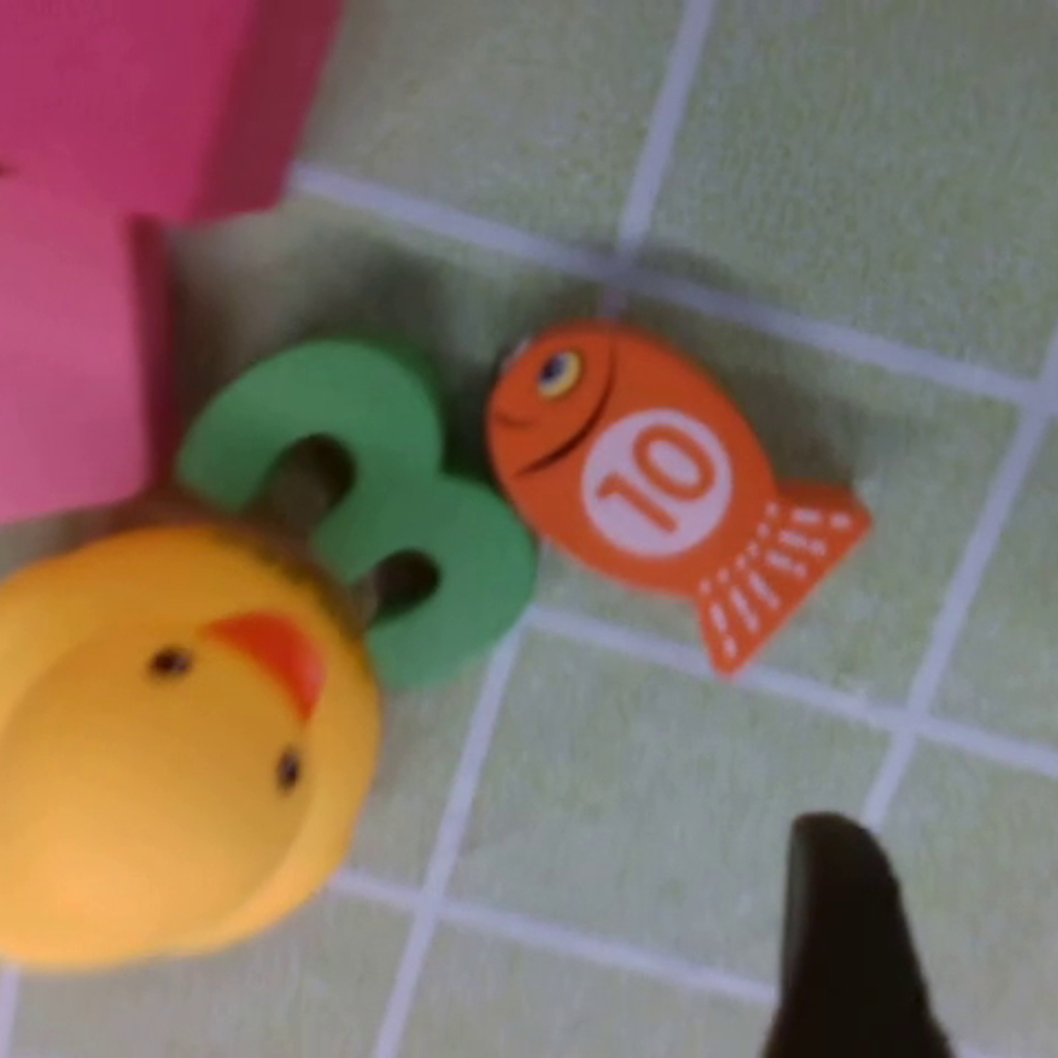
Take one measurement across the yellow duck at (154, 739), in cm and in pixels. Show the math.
Actual size ~ 4.4 cm
Edge pixels: (154, 527), (154, 955)
Size in pixels = 955 - 527 = 428 px
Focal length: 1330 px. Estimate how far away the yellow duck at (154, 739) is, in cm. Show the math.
Distance = focal length * actual size / size in pixels = 1330 * 4.4 / 428 = 13.7 cm
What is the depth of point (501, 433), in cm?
13.9
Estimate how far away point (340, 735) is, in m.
0.143
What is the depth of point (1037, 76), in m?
0.141
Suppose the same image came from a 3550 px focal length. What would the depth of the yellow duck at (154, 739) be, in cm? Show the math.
Distance = focal length * actual size / size in pixels = 3550 * 4.4 / 428 = 36.5 cm
